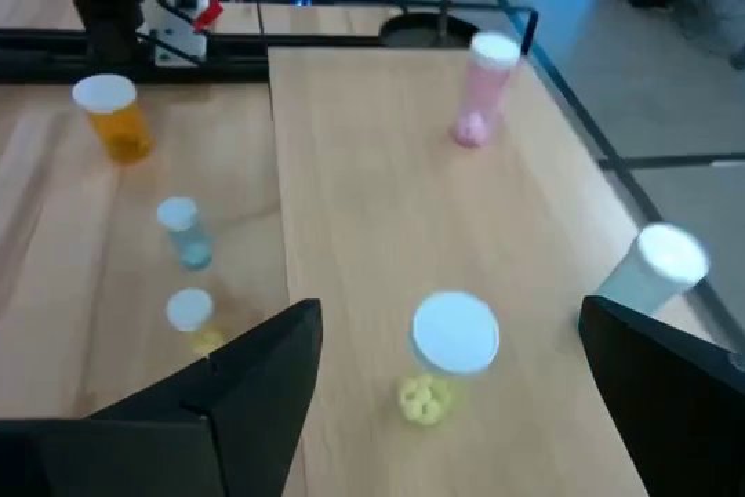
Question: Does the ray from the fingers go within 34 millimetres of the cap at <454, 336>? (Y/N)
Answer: Y

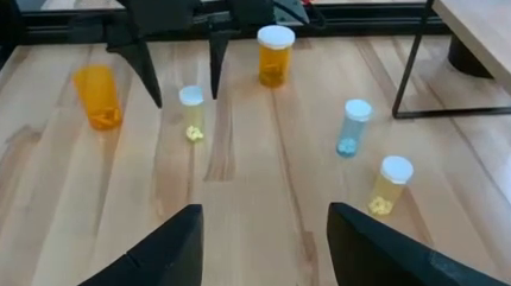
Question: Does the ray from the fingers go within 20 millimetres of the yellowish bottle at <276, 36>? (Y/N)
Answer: N

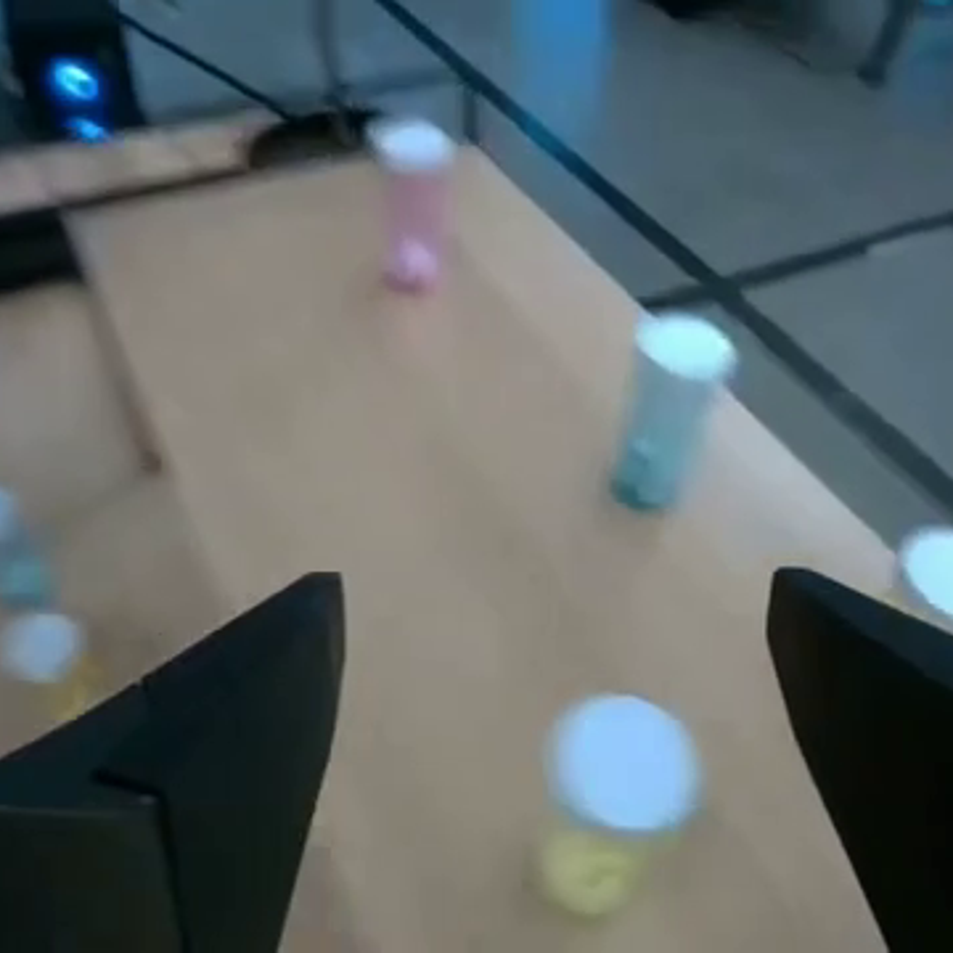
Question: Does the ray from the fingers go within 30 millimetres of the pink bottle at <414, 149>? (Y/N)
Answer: N

